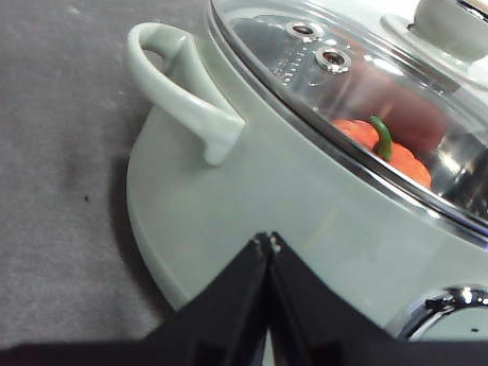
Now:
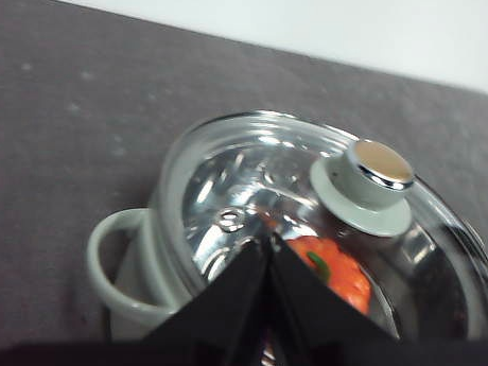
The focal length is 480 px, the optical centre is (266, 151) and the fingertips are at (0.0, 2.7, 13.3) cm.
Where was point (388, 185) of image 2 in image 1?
[487, 20]
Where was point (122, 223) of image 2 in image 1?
[162, 41]
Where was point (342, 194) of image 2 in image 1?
[425, 41]
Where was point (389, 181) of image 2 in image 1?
out of view
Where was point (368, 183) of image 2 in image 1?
[464, 16]
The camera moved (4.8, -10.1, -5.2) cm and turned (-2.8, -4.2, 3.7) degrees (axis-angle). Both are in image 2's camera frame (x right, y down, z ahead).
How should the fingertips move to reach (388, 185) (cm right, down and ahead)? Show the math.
Same point in image 1: (487, 20)
Lens distortion: small
Without the rotation = (487, 20) rotated by (2.8, 4.2, -3.7) degrees = (525, -27)
Disparity in y = -27 - 185 = -212 px
Pixels from centre = -27 - 151 = -178 px
Depth = (focal length × move down - pixels from centre × move ahead) / disparity = (480 × (-10.1) - (-178) × (-5.2)) / (-212) = (-4848 - 925.6) / (-212) = -5773.6 / (-212) = 27.2 cm
Right of the camera = (x - centre x) × depth / focal length = (388 - 266) × 27.2 / 480 = 6.9 cm
Down from the camera = (y - centre y) × depth / focal length = (185 - 151) × 27.2 / 480 = 1.9 cm
From the fingertips = (right, down, depth) - fingertips = (6.9, 1.9, 27.2) - (0.0, 2.7, 13.3) = (6.9, -0.8, 13.9) cm
Would closing now pinch that exact spot? no
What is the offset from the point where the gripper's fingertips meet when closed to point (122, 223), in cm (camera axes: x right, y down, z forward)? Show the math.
Same point in image 1: (162, 41)
Lens distortion: small
Without the rotation = (162, 41) rotated by (2.8, 4.2, -3.7) degrees = (190, 24)
Disparity in y = 24 - 223 = -199 px
Pixels from centre = 24 - 151 = -127 px
Depth = (focal length × move down - pixels from centre × move ahead) / disparity = (480 × (-10.1) - (-127) × (-5.2)) / (-199) = (-4848 - 660.4) / (-199) = -5508.4 / (-199) = 27.7 cm
Right of the camera = (x - centre x) × depth / focal length = (122 - 266) × 27.7 / 480 = -8.3 cm
Down from the camera = (y - centre y) × depth / focal length = (223 - 151) × 27.7 / 480 = 4.2 cm
From the fingertips = (right, down, depth) - fingertips = (-8.3, 4.2, 27.7) - (0.0, 2.7, 13.3) = (-8.3, 1.5, 14.4) cm
Would closing now pinch that exact spot? no
